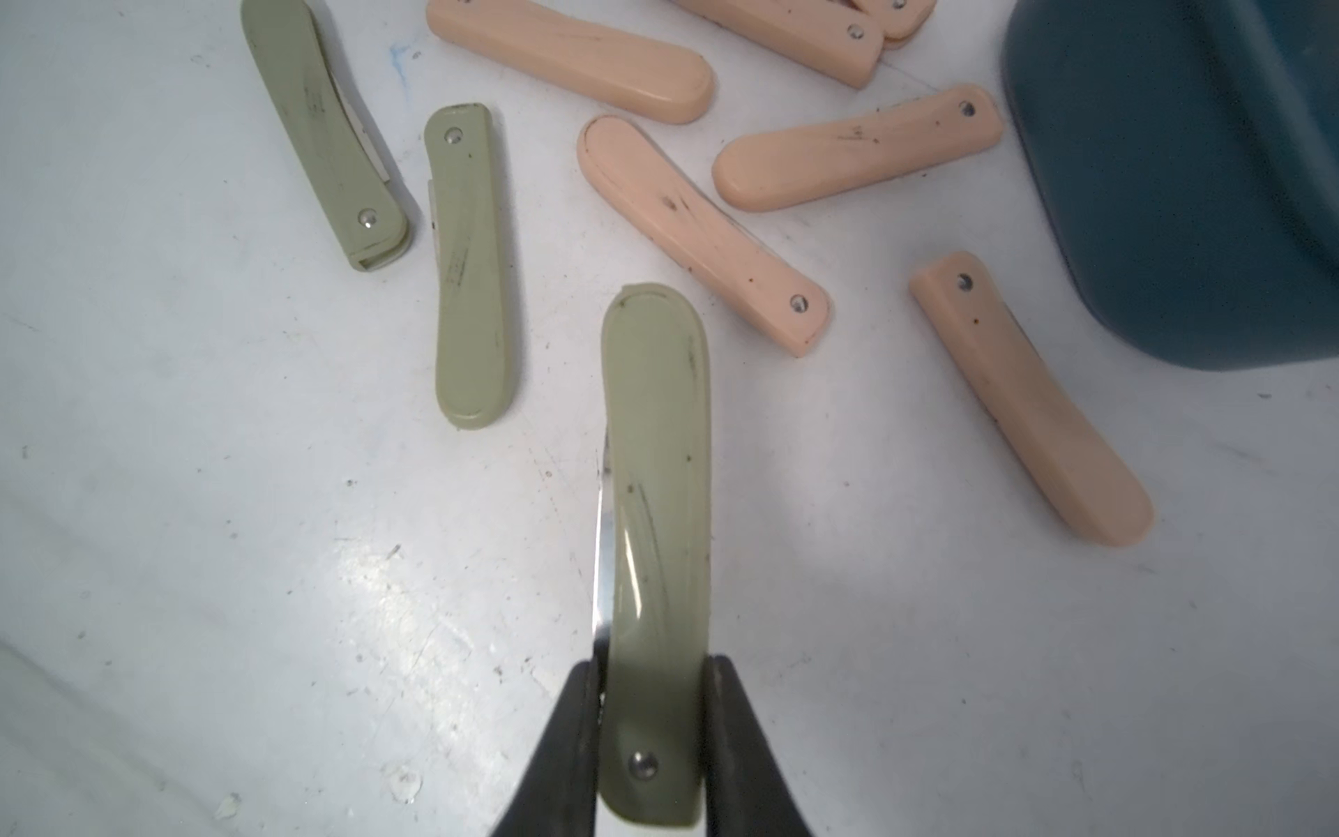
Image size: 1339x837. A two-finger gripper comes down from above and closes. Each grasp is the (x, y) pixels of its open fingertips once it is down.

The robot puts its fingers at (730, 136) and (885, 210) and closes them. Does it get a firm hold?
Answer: No

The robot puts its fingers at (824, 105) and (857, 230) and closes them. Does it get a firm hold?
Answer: Yes

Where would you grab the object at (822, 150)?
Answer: [[833, 103], [874, 223]]

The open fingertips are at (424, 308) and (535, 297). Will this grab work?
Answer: Yes

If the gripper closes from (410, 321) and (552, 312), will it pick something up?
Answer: Yes

